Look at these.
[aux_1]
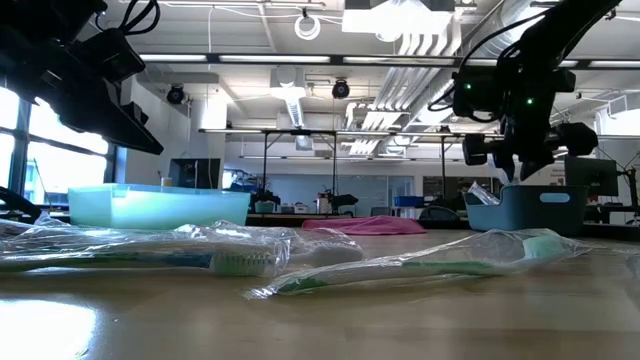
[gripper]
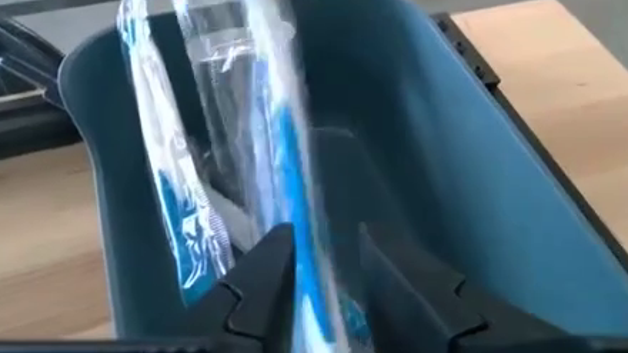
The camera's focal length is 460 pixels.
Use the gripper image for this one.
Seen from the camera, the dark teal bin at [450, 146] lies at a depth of 190 mm.
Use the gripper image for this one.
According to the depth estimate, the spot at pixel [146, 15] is 156 mm from the camera.
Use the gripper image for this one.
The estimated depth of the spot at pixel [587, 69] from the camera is 305 mm.
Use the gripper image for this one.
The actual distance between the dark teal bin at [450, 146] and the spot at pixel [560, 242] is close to 56 mm.
